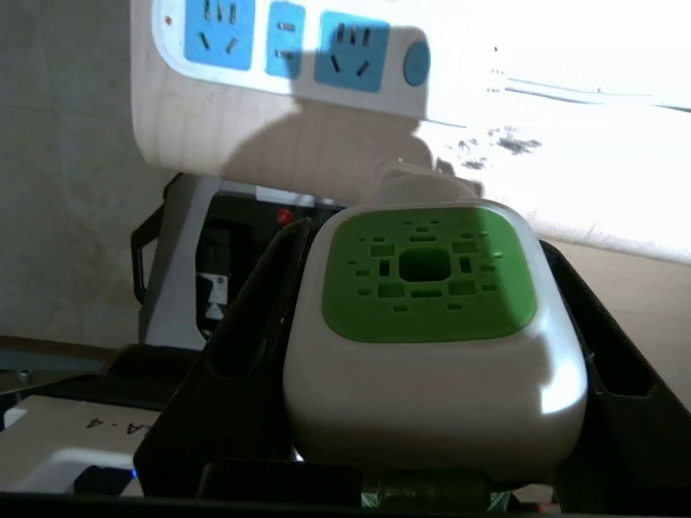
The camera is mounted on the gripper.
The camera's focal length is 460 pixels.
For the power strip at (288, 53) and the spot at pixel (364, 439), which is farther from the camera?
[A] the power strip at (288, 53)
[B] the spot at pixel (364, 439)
A
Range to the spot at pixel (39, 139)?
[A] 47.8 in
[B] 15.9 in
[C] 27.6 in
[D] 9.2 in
A
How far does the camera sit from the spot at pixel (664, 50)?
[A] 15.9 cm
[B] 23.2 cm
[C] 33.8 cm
B
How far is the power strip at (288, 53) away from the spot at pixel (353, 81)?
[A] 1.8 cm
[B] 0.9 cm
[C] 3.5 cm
C
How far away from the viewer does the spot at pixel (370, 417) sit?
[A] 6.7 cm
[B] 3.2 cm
A
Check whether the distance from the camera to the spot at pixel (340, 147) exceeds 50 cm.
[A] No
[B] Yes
A
